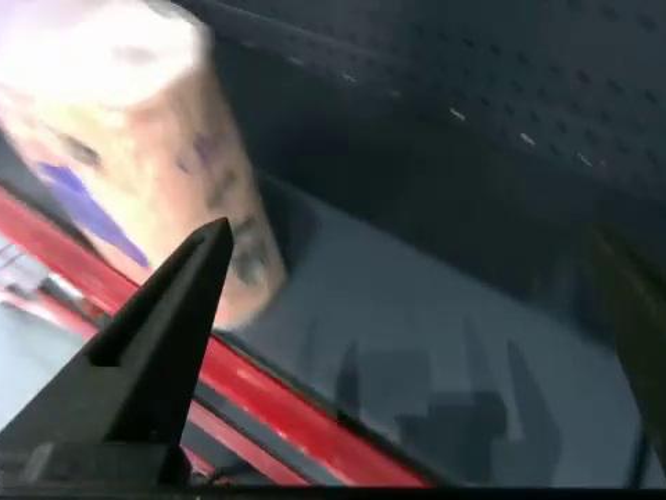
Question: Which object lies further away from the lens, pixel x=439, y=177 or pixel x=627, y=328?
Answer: Pixel x=439, y=177.

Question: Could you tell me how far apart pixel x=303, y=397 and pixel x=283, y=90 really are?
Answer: 12.8 inches.

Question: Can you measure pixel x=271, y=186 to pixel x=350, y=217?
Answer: 3.1 inches.

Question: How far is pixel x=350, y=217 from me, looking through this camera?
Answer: 14.9 inches.

